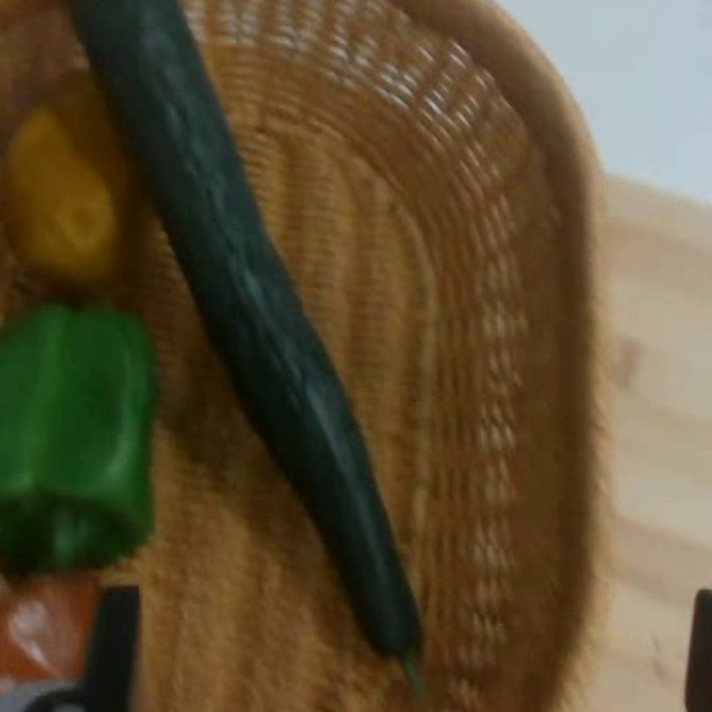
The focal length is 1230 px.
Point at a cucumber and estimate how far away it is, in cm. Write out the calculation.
Position in the image: (245, 302)
Opposite edges: (196, 305), (285, 269)
Span in the image = √((285 − 196)² + (305 − 269)²) = 96 px
True span ≈ 3.3 cm
Depth = focal length × true span ÷ span in the image = 1230 × 3.3 ÷ 96 = 42.3 cm
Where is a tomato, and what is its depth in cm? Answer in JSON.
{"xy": [9, 649], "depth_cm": 37.2}
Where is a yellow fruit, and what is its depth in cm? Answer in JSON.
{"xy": [64, 198], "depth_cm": 44.8}
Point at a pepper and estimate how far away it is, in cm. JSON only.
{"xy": [60, 439], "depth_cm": 39.4}
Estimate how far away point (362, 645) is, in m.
0.429
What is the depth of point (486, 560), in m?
0.426
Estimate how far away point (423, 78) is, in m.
0.482
